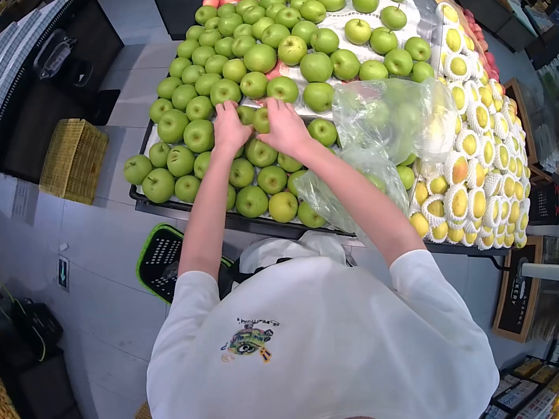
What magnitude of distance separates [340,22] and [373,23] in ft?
0.32

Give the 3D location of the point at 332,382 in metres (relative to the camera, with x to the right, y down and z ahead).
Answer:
(0.053, 0.181, 0.199)

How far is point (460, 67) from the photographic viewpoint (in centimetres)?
43.9

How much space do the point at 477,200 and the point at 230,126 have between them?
2.250 ft

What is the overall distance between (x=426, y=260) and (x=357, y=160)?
0.859ft

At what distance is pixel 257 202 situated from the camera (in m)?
0.57

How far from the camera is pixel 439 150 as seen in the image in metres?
0.41

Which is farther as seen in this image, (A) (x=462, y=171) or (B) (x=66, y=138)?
(B) (x=66, y=138)

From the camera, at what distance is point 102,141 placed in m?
1.46

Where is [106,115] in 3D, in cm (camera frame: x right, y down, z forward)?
(-146.3, -76.5, 152.7)

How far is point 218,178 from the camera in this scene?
460 millimetres

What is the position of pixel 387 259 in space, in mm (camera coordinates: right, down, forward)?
(182, 85, 373)

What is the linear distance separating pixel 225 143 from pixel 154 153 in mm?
230

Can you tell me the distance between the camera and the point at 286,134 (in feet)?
1.47

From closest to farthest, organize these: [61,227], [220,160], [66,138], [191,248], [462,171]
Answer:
[191,248], [220,160], [462,171], [66,138], [61,227]

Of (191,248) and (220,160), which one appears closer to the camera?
(191,248)

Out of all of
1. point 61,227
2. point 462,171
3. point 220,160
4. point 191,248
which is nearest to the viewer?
point 191,248

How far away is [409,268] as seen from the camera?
31.5cm

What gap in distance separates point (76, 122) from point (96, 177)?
0.46m

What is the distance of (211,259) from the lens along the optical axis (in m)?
0.41

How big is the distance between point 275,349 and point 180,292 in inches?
6.93

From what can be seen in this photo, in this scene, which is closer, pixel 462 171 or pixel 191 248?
pixel 191 248

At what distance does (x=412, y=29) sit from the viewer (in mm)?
496
